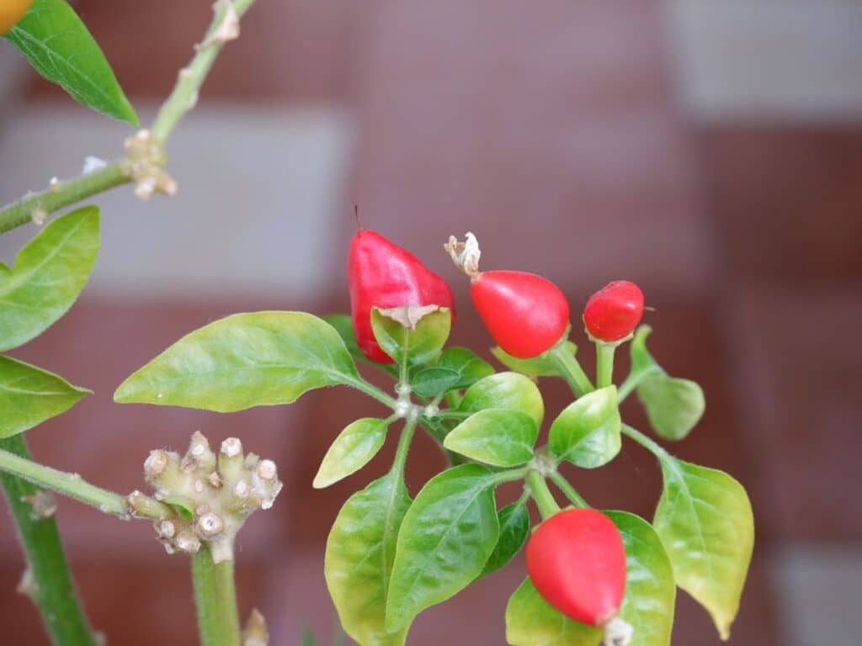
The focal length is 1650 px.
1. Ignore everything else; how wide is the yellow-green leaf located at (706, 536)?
16 mm.
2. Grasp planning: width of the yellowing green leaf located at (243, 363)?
16 mm.
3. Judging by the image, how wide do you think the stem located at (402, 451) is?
2 mm.
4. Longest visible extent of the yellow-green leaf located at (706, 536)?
31 mm.
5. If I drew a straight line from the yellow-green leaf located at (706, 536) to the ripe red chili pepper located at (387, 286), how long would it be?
71 mm.
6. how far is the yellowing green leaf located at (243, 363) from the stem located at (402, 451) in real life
31 mm.
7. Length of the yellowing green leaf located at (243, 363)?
40 mm.
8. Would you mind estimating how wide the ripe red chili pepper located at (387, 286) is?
17 mm.
